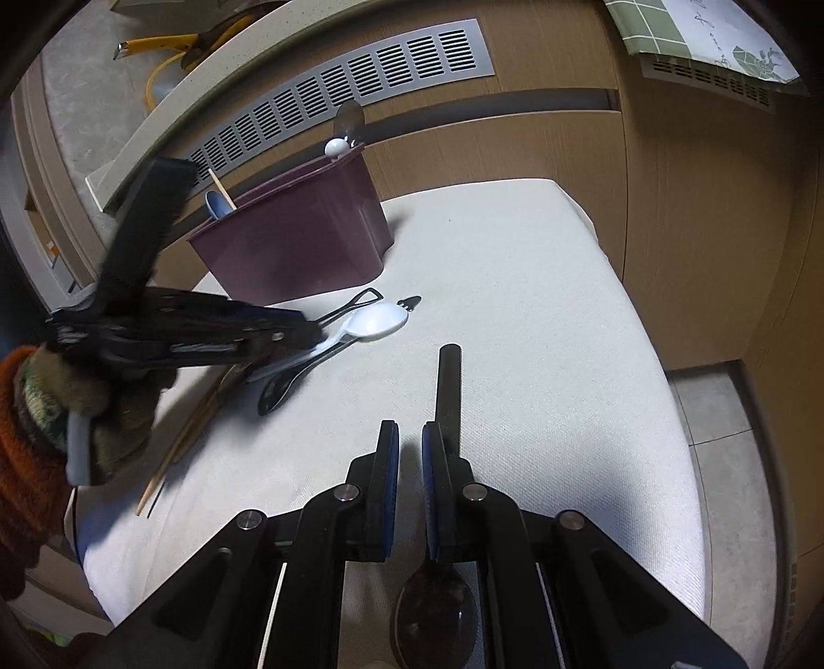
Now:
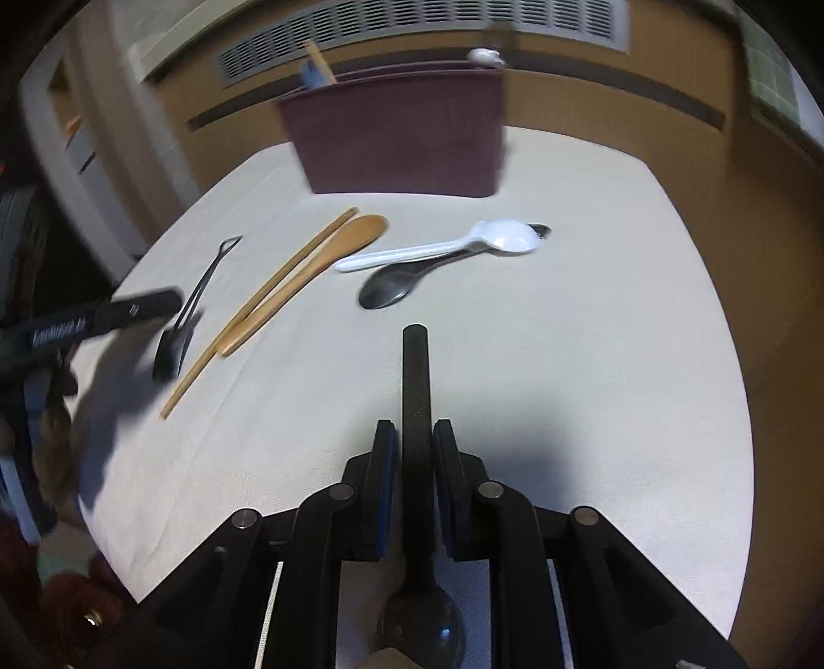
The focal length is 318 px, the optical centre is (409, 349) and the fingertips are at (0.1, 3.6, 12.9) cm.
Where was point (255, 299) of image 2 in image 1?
[195, 416]
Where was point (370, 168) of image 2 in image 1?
[273, 282]
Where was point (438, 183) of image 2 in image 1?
[330, 279]
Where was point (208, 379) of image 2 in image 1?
[166, 483]
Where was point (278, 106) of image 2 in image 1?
[191, 243]
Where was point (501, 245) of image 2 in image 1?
[367, 331]
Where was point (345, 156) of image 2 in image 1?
[252, 276]
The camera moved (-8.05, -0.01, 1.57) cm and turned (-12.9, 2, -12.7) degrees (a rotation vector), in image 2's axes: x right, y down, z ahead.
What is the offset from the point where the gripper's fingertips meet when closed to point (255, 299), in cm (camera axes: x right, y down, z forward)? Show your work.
Same point in image 1: (195, 416)
Lens distortion: too large to triangulate
Depth ≈ 18.9 cm
Right of the camera ≈ -10.1 cm
Down from the camera ≈ -3.2 cm
Offset = (right, down, depth) - fingertips = (-10.1, -3.2, 18.9) - (0.1, 3.6, 12.9) = (-10.2, -6.8, 6.0) cm
Is that point where the fingertips would close? no
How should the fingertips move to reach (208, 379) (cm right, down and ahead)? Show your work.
Same point in image 1: (166, 483)
Lens distortion: too large to triangulate
Depth ≈ 15.9 cm
Right of the camera ≈ -11.8 cm
Down from the camera ≈ 1.7 cm
Offset = (right, down, depth) - fingertips = (-11.8, 1.7, 15.9) - (0.1, 3.6, 12.9) = (-11.9, -1.9, 3.0) cm
Is that point where the fingertips would close? no
